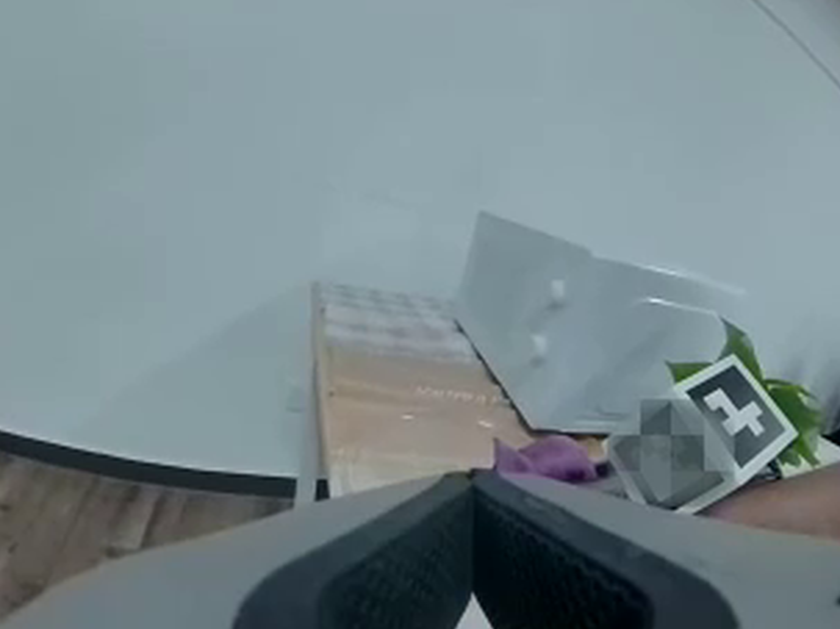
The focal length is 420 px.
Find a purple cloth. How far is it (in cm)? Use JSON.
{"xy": [561, 458], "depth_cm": 34.0}
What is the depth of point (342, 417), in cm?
45.8
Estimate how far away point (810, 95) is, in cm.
153.9
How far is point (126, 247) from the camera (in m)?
0.876
